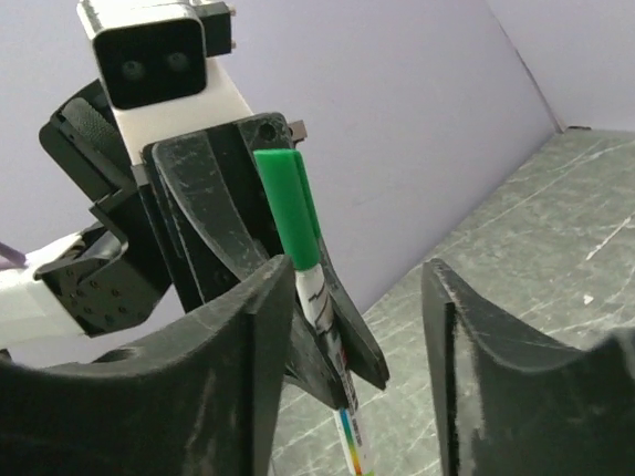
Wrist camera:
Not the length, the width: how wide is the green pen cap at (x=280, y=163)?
1.3 cm
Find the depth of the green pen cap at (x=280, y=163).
14.7 cm
